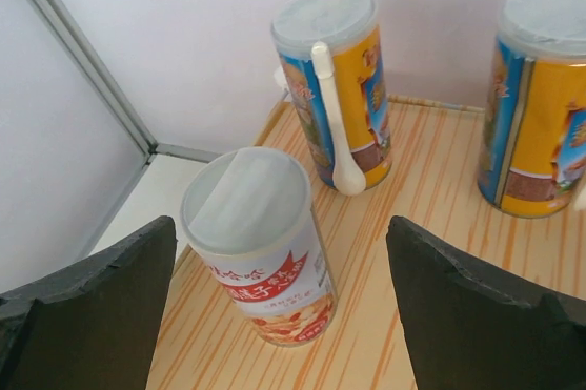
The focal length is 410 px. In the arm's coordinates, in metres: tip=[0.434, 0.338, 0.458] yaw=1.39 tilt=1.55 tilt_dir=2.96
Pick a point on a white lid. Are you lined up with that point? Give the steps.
White lid: at (336, 15)
Where the gripper would land if it went straight down: (329, 339)
Offset right in the picture ≈ 0.031 m
Offset up in the picture ≈ 0.142 m
Picture right, in the arm's axes = (cos(yaw), sin(yaw)) = (cos(1.39), sin(1.39)) = (0.180, 0.984)
Picture up, in the arm's axes = (-sin(yaw), cos(yaw)) = (-0.984, 0.180)
Move = offset right × picture right + offset up × picture up = 0.031 × (0.180, 0.984) + 0.142 × (-0.984, 0.180) = (-0.134, 0.056) m
Goal = tip + move = (0.434, 0.338) + (-0.134, 0.056) = (0.300, 0.394) m
Length of the move = √((-0.134)² + 0.056²) = 0.145 m
Lined up (within 0.02 m)? 0.145 ≥ 0.02, so no
